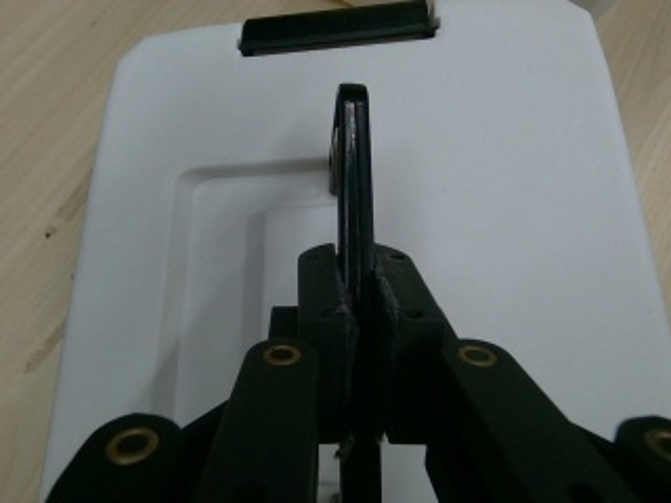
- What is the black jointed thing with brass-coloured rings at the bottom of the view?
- It is a gripper, with its two jaws closed around a thin dark object.
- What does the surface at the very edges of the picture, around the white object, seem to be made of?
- It seems to be made of light-coloured wood, or something with a wood-grain finish.
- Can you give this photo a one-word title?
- Grip
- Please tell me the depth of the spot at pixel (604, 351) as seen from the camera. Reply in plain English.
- Estimated at 4.6 inches.
